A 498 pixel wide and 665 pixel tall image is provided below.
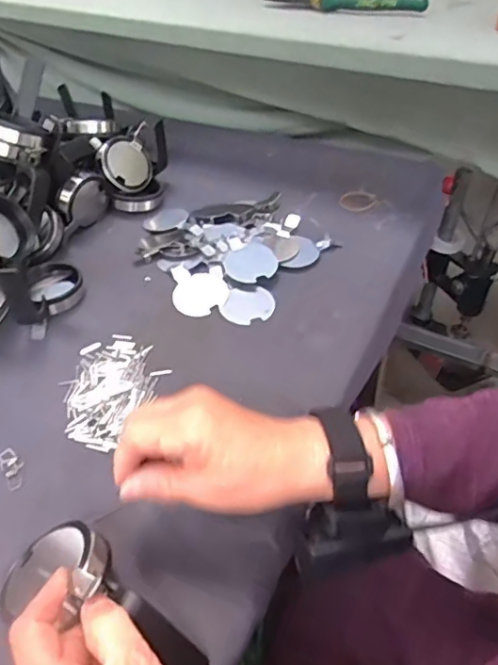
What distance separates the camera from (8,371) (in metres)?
0.505

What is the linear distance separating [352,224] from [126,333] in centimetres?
30.1

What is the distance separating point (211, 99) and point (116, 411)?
0.606 m

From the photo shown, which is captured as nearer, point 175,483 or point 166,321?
point 175,483

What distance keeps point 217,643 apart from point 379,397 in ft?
2.654

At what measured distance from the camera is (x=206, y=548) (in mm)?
394

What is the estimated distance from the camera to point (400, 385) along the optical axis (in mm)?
1113

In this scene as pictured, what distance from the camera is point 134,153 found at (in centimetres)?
68.4

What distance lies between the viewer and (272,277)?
58.3 centimetres

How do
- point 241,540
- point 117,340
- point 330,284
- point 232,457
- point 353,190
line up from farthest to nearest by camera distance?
point 353,190
point 330,284
point 117,340
point 241,540
point 232,457

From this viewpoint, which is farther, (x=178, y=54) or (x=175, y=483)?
(x=178, y=54)

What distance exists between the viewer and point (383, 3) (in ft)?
2.148

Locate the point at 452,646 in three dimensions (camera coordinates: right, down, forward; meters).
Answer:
(0.142, 0.220, 0.415)

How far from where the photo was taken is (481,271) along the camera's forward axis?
0.998m

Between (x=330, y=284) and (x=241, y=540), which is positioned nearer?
(x=241, y=540)

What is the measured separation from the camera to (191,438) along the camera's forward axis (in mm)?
319

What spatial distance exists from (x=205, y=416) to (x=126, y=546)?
12.9 centimetres

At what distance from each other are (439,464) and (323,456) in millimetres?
69

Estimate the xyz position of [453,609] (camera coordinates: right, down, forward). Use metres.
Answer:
(0.157, 0.214, 0.455)

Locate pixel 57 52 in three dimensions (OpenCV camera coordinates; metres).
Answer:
(-0.332, -0.486, 0.931)

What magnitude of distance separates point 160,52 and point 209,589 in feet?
2.252

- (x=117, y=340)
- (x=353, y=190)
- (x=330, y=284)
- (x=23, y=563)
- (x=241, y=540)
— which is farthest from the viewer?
(x=353, y=190)

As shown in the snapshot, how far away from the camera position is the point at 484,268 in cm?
99.4
